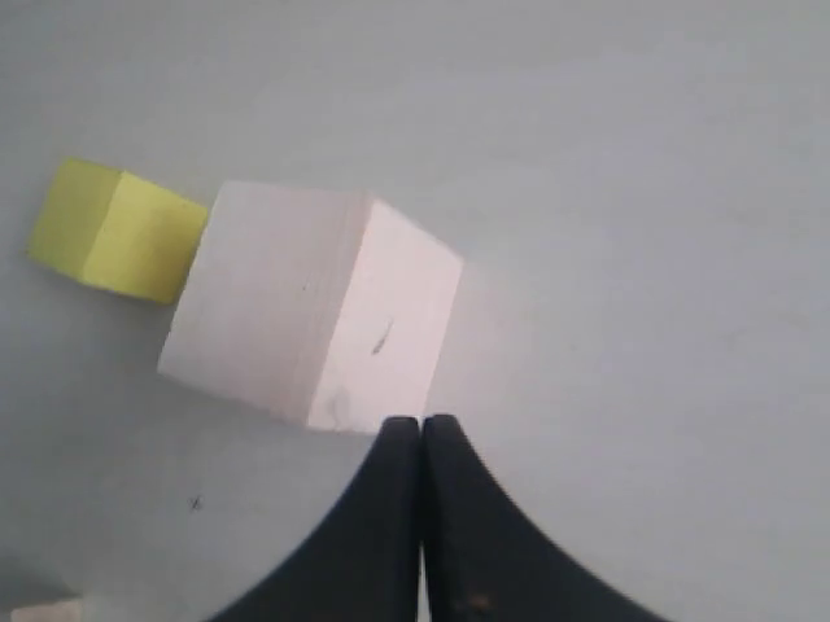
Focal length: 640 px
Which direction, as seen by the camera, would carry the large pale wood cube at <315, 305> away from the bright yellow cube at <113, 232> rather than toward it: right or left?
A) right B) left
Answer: A
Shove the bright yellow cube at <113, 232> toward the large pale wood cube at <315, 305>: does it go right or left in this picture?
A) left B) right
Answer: B
